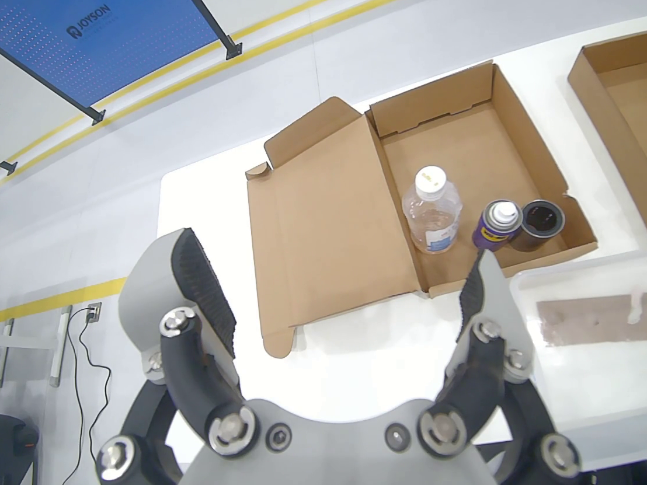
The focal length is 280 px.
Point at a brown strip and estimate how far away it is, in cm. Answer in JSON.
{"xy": [625, 316], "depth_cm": 34.1}
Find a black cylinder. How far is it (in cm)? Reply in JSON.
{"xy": [539, 224], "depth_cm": 34.9}
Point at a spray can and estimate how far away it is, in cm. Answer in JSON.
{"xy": [496, 224], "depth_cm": 32.5}
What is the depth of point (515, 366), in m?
0.082
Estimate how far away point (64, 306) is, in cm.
174.1
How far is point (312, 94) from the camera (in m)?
1.708
